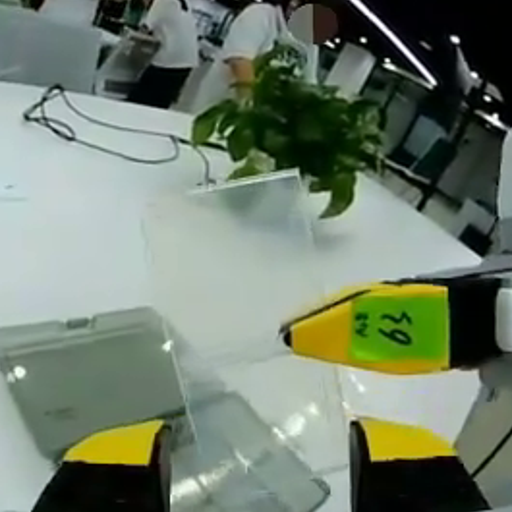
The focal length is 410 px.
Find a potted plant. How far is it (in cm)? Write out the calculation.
Location: (292, 122)
Opposite edges: (221, 104), (364, 169)
Size in pixels = √((364 - 221)² + (169 - 104)²) = 157 px
Real size ≈ 27.8 cm
Distance = focal length × real size / size in pixels = 410 × 27.8 / 157 = 72.6 cm
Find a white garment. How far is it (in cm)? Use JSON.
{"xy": [167, 20], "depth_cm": 228.9}
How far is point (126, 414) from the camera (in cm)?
26.4
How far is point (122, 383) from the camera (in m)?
0.291
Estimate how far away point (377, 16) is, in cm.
450.3
